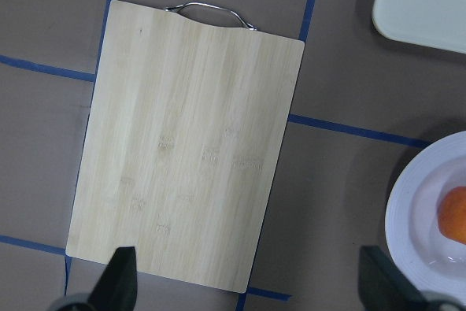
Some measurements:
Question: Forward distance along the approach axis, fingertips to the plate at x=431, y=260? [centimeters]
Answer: 28.7

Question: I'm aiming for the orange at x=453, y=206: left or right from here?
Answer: right

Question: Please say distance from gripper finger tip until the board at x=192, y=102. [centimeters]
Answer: 30.8

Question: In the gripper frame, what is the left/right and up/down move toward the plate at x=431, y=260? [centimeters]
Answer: 25.8 right / 14.5 down

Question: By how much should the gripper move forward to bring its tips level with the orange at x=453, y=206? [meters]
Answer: 0.278

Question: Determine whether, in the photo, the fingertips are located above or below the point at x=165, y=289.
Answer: above

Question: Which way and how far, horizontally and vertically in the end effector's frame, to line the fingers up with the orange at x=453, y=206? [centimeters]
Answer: 27.3 right / 7.2 down

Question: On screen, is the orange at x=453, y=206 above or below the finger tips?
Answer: above

